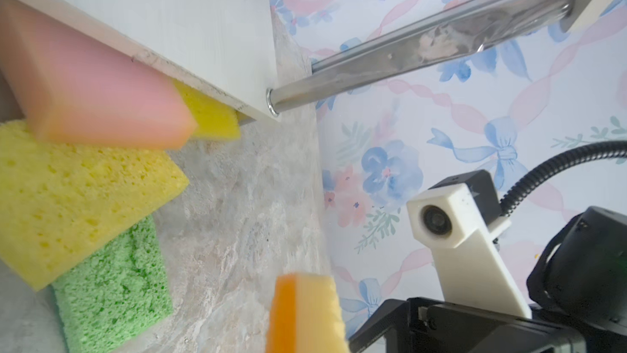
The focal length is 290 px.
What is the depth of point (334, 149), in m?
0.74
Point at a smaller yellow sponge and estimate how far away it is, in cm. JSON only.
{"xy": [213, 116], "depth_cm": 30.9}
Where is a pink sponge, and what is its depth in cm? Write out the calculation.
Pixel: (85, 83)
Endpoints: (57, 142), (105, 45)
Size in pixels = sqrt((105 - 57)**2 + (142 - 45)**2) = 108 px
Real size ~ 6.6 cm
Distance = focal length * real size / size in pixels = 290 * 6.6 / 108 = 17.7 cm
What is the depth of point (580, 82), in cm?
52.4
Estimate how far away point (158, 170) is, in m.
0.21
